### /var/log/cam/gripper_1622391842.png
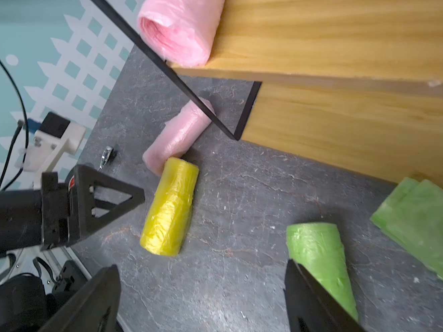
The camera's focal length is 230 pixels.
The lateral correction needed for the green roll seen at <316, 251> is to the right.
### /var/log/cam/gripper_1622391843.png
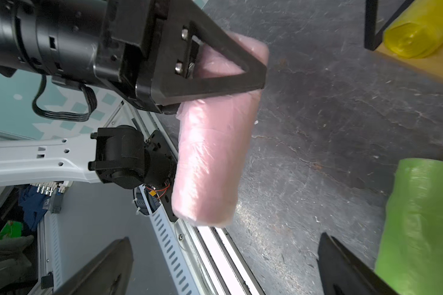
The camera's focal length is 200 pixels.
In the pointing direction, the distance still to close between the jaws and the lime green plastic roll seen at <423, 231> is 6.7 centimetres.
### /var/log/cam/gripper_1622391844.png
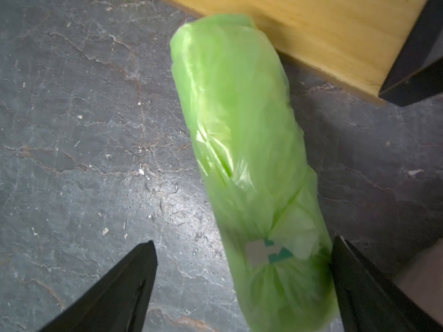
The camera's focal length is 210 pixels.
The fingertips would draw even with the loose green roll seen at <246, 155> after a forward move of 1.3 centimetres.
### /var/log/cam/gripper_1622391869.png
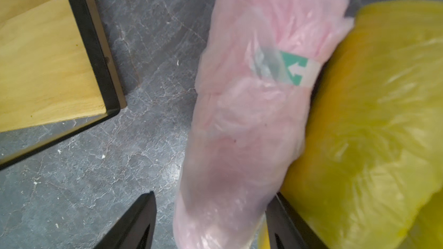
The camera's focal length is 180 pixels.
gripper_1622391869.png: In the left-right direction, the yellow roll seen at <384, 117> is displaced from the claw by 6.4 centimetres right.
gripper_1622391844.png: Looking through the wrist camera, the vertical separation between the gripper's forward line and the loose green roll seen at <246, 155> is 4.5 centimetres up.
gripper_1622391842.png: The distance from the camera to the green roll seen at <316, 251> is 21.7 centimetres.
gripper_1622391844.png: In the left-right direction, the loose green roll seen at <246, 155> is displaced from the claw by 0.2 centimetres right.
